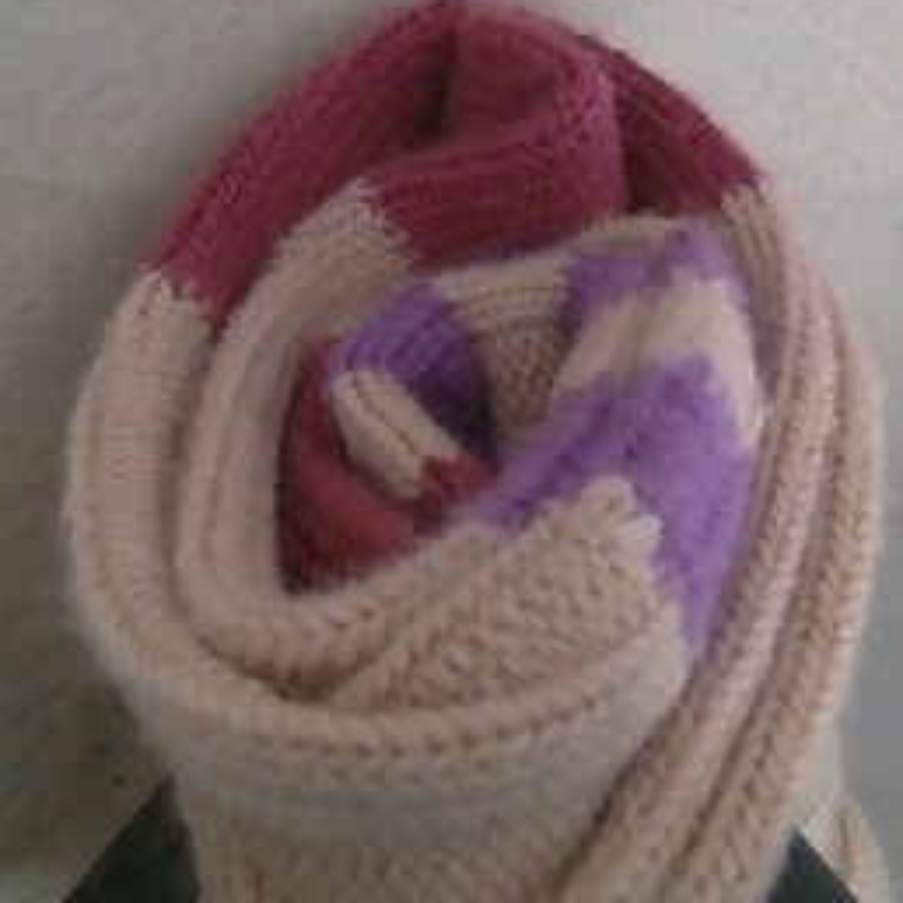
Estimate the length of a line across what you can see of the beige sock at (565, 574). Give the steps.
Real size ≈ 4.4 cm
Edges: (69, 586), (870, 568)
Apparent size = sqrt((870 - 69)^2 + (586 - 568)^2) = 801 px
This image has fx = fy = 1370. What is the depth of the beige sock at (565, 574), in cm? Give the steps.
Distance = focal length * real size / apparent size = 1370 * 4.4 / 801 = 7.5 cm
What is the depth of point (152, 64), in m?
0.094
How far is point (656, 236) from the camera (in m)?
0.090
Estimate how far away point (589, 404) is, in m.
0.075
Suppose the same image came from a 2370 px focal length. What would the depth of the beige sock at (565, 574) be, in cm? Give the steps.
Distance = focal length * real size / apparent size = 2370 * 4.4 / 801 = 13.0 cm
